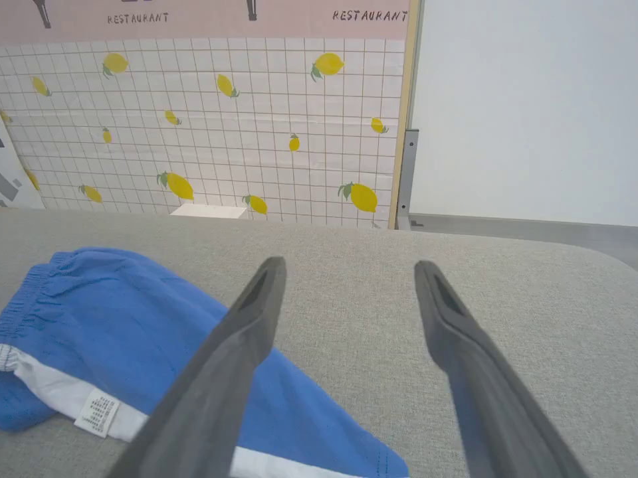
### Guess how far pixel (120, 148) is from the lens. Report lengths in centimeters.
104.4 cm

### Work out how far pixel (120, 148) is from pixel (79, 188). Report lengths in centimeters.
25.5 cm

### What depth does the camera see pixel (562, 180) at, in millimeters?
1004 mm

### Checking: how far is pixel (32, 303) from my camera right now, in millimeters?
259 mm

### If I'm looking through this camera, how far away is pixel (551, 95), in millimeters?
896 mm

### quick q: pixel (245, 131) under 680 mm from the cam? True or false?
false

